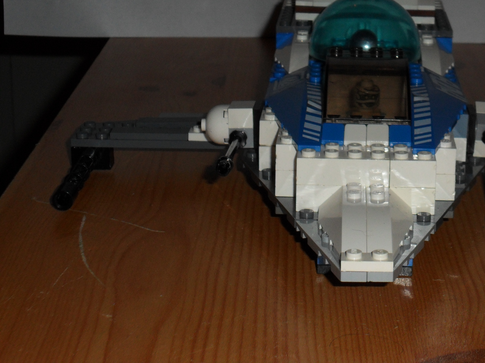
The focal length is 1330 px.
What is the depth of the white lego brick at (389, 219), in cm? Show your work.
Opposite edges: (391, 191), (391, 253)
True size ≈ 2.0 cm
Size in the image = 253 − 191 = 62 px
Distance = focal length × true size / size in the image = 1330 × 2.0 / 62 = 42.9 cm
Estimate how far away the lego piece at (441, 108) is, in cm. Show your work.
Opposite edges: (415, 64), (416, 153)
True size ≈ 3.4 cm
Size in the image = √((416 − 415)² + (153 − 64)²) = 89 px
Distance = focal length × true size / size in the image = 1330 × 3.4 / 89 = 50.8 cm
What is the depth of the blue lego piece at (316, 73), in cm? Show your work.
Opposite edges: (315, 59), (315, 84)
True size ≈ 1.0 cm
Size in the image = 84 − 59 = 25 px
Distance = focal length × true size / size in the image = 1330 × 1.0 / 25 = 53.2 cm
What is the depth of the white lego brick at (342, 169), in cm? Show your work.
Opposite edges: (295, 170), (389, 170)
True size ≈ 3.3 cm
Size in the image = 389 − 295 = 94 px
Distance = focal length × true size / size in the image = 1330 × 3.3 / 94 = 46.7 cm
